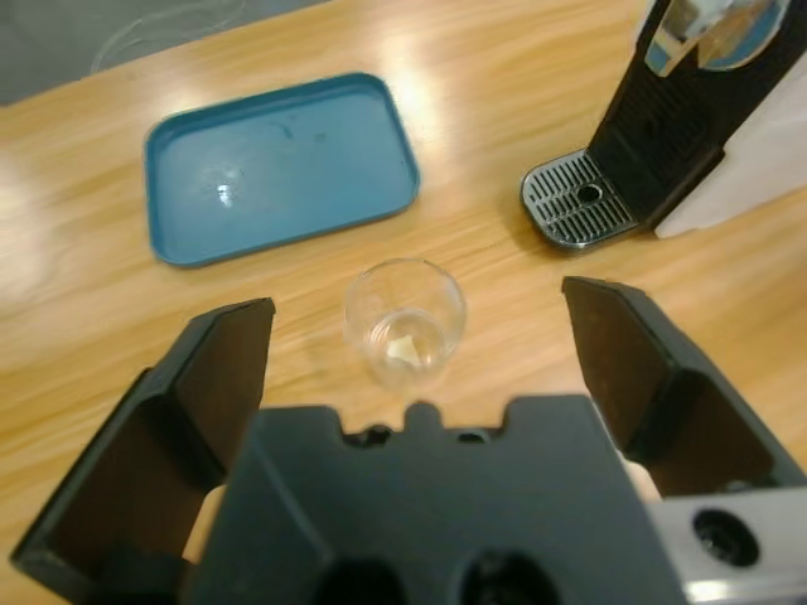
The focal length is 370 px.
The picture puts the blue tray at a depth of 0.350 metres.
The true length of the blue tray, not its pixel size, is 0.242 metres.
